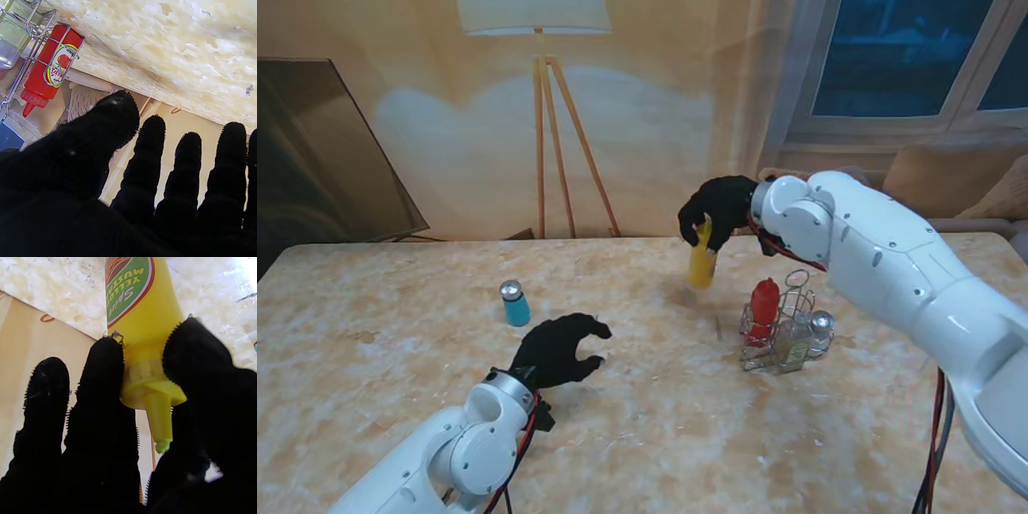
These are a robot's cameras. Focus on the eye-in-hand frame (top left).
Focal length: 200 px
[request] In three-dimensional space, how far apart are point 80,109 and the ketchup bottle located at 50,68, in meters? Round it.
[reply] 0.35 meters
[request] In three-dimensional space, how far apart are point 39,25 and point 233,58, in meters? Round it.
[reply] 0.29 meters
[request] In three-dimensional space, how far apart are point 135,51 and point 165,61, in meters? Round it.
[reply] 0.05 meters
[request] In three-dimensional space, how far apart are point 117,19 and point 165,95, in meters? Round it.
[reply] 0.25 meters
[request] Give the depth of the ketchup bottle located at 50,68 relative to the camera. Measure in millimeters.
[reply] 331 millimeters
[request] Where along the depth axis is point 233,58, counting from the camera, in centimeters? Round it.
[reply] 16 centimeters
